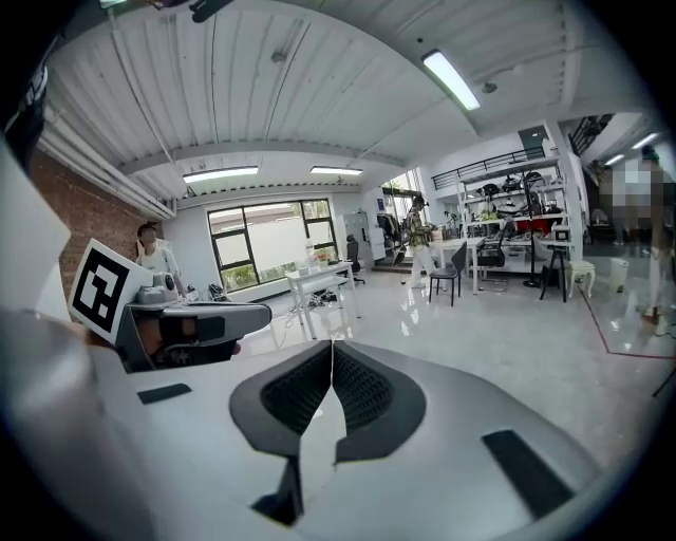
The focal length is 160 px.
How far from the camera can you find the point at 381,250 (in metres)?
5.156

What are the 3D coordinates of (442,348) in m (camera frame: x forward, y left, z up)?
(1.178, -0.955, -0.753)

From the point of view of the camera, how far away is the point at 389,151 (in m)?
3.043

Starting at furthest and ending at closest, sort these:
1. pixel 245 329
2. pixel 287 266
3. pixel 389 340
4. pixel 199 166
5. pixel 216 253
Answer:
pixel 287 266, pixel 216 253, pixel 199 166, pixel 389 340, pixel 245 329

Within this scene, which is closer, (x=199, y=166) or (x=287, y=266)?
(x=199, y=166)

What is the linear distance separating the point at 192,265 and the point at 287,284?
8.036ft

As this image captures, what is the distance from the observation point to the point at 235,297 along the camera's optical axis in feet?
11.577

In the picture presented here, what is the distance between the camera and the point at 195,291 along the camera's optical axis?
2691mm

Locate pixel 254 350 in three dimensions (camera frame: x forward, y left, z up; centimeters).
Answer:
(171.6, 101.0, -106.9)

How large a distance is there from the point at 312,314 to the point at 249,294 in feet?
6.996

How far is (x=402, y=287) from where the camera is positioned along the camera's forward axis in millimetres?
2926

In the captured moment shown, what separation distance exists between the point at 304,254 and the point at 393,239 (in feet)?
10.750

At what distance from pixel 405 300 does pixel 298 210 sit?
3823mm

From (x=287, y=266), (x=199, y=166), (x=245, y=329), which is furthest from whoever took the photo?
(x=287, y=266)

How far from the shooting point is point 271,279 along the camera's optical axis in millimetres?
4249

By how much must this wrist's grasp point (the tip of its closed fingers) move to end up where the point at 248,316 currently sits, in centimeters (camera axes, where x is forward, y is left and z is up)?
(2.6, 7.3, 0.5)

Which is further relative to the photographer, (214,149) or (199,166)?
(199,166)

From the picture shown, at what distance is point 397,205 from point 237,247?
5507mm

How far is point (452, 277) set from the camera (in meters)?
1.712

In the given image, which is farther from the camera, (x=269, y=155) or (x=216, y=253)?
(x=216, y=253)

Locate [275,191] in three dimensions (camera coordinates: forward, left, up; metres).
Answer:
(3.824, 1.576, 1.897)

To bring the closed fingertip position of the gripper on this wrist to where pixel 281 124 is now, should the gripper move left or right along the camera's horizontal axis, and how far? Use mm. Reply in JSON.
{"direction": "left", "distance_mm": 742}

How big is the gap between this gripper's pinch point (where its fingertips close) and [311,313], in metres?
2.662

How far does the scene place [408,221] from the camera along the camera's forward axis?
254.7 centimetres

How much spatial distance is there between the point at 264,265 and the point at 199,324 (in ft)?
14.537

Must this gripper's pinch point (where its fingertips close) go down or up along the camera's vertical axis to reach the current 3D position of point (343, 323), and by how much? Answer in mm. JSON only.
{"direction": "down", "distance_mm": 747}

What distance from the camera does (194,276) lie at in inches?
120.12
